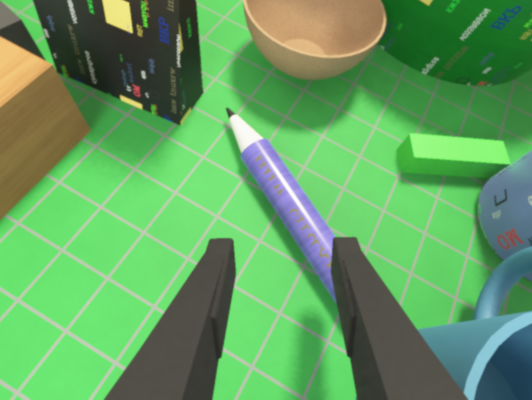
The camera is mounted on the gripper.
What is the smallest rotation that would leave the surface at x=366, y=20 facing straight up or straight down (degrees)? 69
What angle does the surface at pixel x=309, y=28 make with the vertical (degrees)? 47
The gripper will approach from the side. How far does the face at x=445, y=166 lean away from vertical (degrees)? 0
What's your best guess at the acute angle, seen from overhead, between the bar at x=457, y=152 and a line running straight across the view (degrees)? 1
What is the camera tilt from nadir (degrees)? 25
